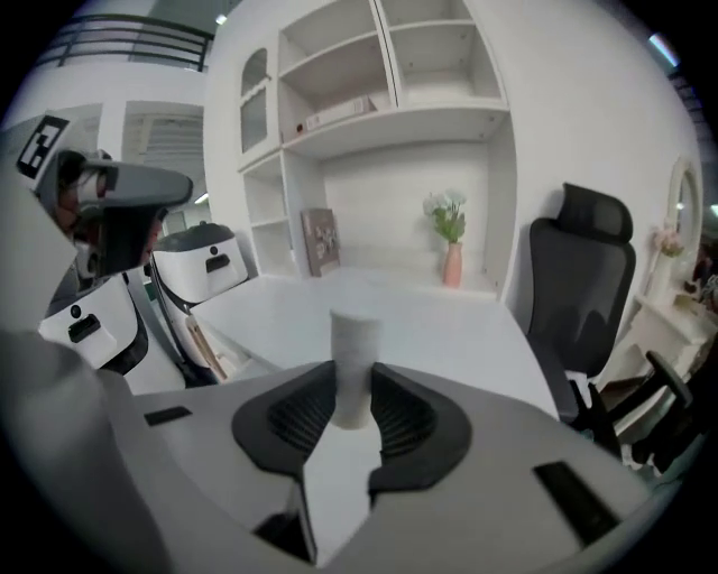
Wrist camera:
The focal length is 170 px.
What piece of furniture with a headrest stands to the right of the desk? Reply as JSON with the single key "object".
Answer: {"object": "office chair"}
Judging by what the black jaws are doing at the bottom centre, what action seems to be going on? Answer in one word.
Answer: Gripping
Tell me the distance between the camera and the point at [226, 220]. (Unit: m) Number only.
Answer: 1.157
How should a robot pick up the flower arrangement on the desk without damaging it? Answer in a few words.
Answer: Gently grip the vase, keeping it upright.
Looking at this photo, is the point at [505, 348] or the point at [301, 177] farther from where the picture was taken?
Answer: point at [301, 177]
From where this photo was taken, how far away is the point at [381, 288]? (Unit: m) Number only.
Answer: 0.554
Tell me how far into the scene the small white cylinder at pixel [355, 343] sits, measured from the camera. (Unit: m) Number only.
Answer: 0.101
